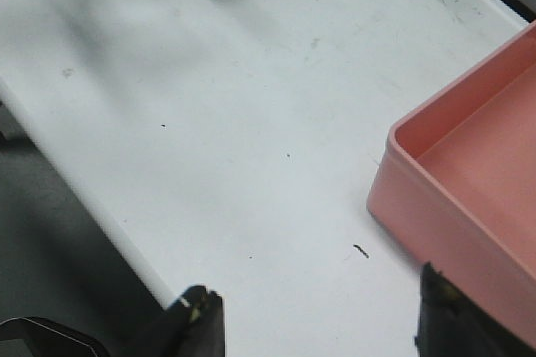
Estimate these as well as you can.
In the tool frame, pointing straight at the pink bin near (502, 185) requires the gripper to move down.
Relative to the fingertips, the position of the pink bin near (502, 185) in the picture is higher.
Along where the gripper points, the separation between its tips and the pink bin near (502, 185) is 12.2 inches.
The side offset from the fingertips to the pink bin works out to 6.5 inches right.
